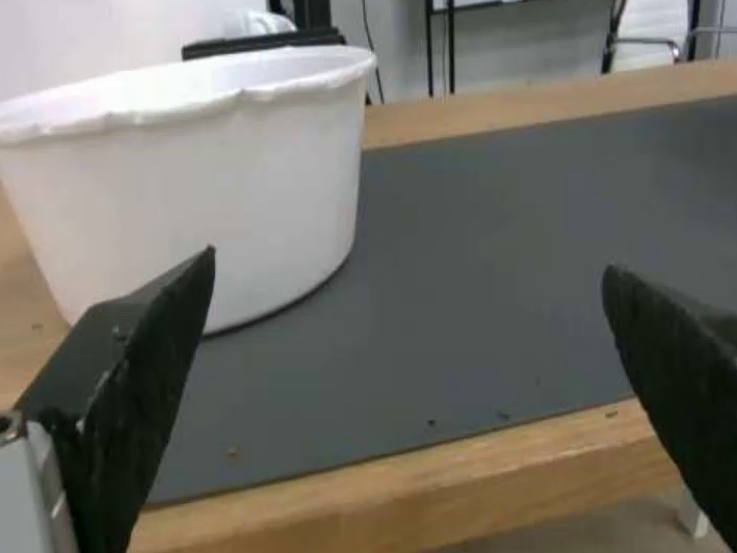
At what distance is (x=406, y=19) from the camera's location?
2.92 meters

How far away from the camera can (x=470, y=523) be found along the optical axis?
0.20 meters

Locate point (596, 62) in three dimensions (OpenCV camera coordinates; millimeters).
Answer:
(1451, -1022, 3203)

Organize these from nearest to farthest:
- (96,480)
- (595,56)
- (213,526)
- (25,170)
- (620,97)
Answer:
(96,480) → (213,526) → (25,170) → (620,97) → (595,56)

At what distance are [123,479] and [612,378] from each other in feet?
0.64

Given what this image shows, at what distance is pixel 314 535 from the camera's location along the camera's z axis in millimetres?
186

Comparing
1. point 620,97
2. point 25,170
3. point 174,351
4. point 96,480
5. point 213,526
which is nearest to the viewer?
point 96,480

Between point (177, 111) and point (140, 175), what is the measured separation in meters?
0.03

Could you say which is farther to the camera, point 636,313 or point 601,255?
point 601,255

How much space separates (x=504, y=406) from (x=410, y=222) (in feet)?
0.59

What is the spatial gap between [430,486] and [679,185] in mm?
310

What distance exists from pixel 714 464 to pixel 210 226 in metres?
0.21

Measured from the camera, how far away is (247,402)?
8.77 inches

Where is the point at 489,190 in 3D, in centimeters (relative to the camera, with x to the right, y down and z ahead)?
(9.9, -5.3, 41.2)

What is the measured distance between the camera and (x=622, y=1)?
2.35 metres

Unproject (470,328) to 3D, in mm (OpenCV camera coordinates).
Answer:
(51, 20, 253)

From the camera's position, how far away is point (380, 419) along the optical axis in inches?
8.17

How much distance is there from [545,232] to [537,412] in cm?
15.4

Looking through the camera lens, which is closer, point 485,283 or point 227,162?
point 227,162

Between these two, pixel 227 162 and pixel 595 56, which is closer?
pixel 227 162

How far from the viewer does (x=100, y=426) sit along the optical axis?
0.267 ft

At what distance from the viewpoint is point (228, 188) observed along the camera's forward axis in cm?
23.6

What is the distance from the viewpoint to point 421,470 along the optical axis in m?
0.19
